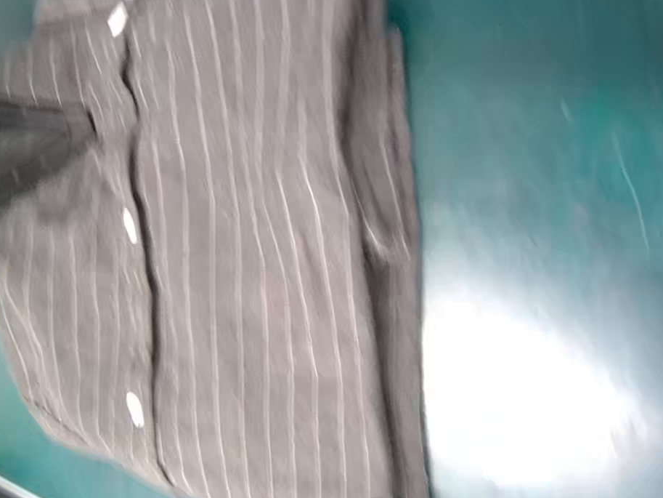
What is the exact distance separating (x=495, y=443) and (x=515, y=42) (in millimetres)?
160

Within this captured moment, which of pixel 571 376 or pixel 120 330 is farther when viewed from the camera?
pixel 120 330

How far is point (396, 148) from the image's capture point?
0.210 m

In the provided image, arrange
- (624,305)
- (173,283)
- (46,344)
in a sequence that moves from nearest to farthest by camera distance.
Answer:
(624,305)
(173,283)
(46,344)

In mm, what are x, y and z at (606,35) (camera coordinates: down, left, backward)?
(-71, -97, -181)

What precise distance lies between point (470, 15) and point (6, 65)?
9.36 inches

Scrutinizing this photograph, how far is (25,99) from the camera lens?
0.805 ft

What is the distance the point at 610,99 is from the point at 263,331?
0.162 m

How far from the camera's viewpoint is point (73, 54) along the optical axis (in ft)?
0.757

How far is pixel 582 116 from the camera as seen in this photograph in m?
0.189

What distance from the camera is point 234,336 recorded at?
0.742ft

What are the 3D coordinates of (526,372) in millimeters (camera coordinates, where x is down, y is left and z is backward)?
(50, -83, -216)

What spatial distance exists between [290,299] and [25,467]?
1.045 ft

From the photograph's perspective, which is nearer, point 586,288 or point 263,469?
point 586,288

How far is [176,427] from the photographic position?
0.242 m

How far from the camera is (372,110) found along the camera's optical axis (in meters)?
0.201

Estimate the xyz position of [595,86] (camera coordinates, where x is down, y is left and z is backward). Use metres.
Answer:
(-0.055, -0.096, -0.185)

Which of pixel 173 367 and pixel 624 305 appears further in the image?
pixel 173 367

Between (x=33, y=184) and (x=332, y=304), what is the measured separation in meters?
0.162

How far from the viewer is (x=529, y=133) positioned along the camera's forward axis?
19.7 centimetres

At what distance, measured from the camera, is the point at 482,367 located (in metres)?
0.223

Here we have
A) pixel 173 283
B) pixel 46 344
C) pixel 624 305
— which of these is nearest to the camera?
pixel 624 305

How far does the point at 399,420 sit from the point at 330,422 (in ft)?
0.109
